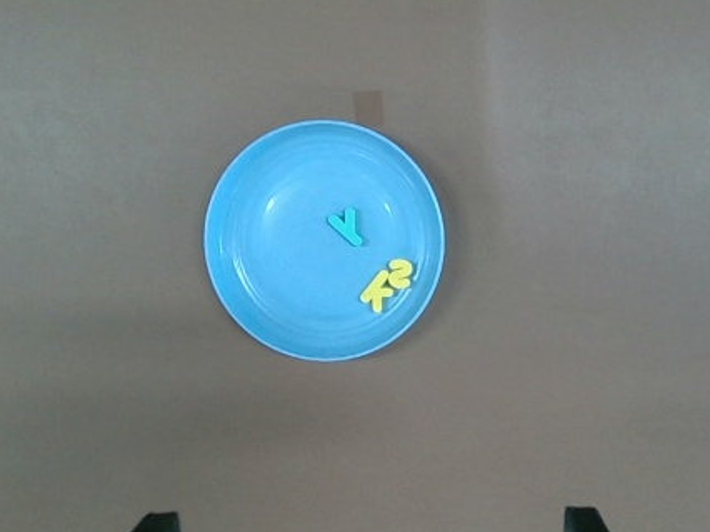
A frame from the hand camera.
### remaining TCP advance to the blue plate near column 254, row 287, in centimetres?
39.1

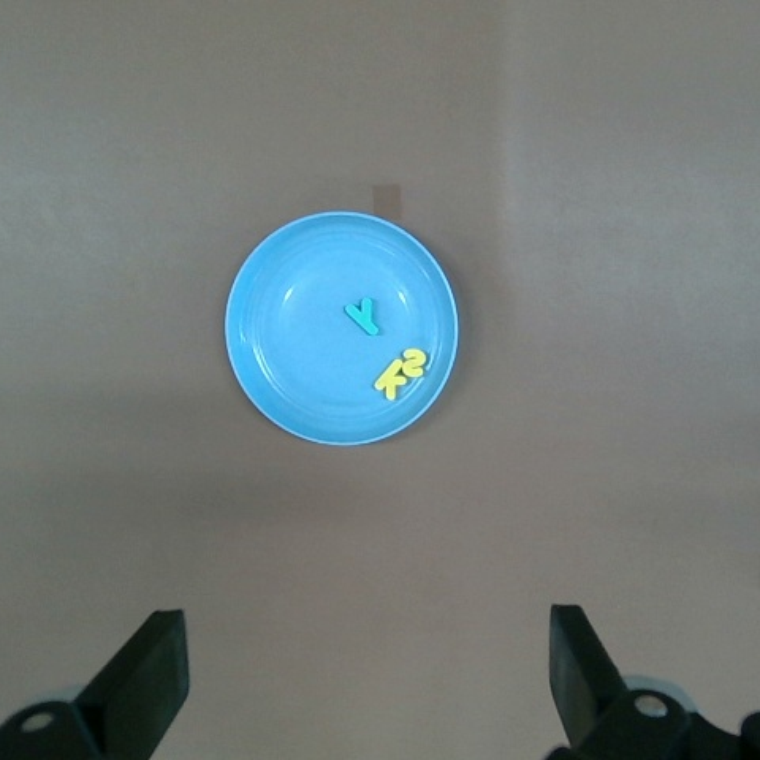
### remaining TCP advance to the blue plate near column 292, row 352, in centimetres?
38.6

